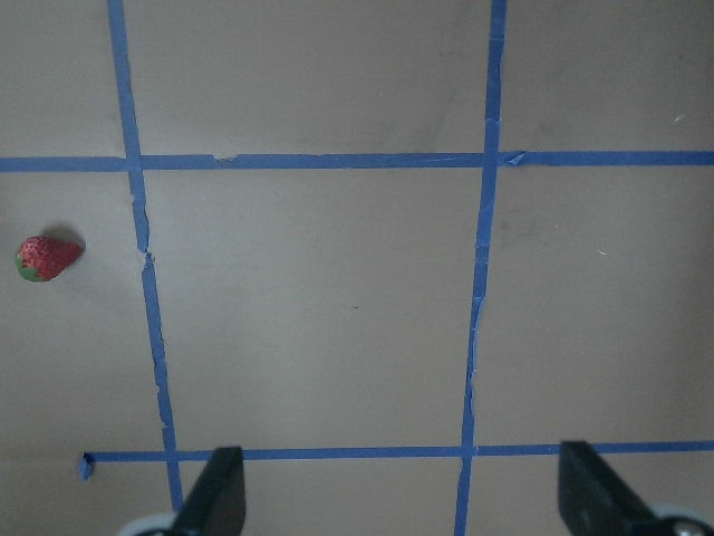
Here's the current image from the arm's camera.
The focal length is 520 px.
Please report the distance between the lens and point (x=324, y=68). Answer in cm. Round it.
34 centimeters
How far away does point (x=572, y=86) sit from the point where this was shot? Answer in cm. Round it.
34 centimeters
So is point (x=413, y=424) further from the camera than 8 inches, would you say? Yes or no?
yes
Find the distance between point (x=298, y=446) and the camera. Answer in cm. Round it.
42 centimeters
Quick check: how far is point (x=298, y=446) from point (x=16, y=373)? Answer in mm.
226 millimeters
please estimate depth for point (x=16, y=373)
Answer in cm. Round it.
40 centimeters
